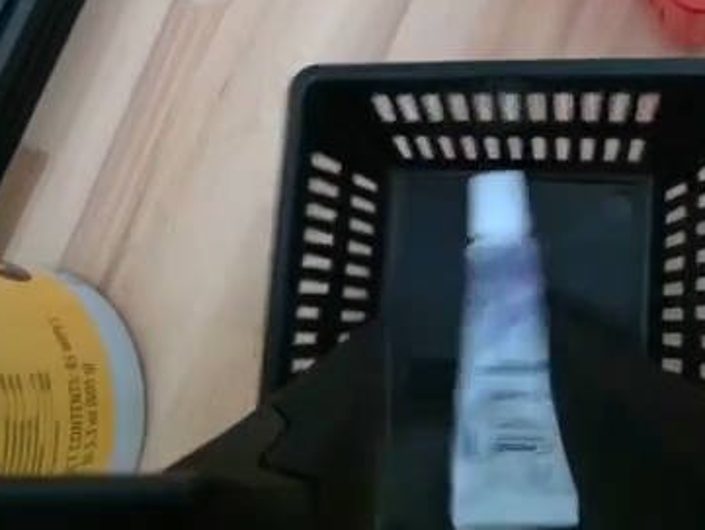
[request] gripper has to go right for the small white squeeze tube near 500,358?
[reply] Yep
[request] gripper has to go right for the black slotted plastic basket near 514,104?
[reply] Yep
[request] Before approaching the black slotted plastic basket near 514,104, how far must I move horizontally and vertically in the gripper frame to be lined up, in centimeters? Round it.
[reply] 2 centimeters right, 3 centimeters up
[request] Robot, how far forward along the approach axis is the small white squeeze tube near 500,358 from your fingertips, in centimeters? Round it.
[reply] 6 centimeters
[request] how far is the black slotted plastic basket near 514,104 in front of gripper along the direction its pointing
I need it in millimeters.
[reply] 80 millimeters
